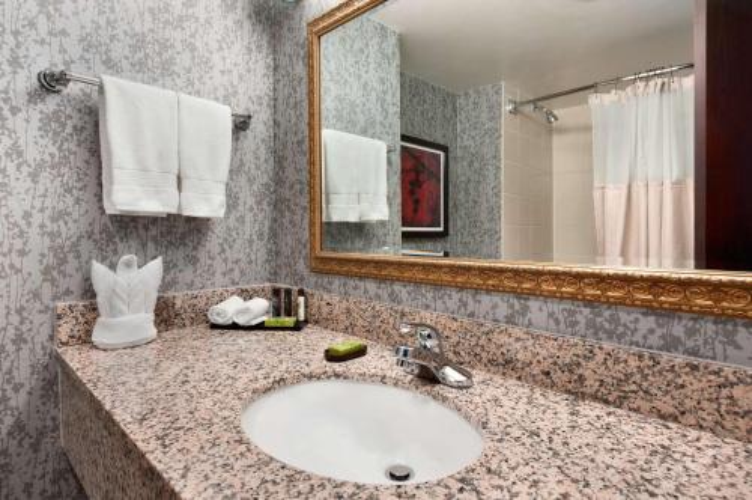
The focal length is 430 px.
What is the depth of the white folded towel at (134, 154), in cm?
113.4
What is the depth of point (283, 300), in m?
1.415
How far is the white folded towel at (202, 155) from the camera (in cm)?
127.1
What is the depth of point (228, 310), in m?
1.312
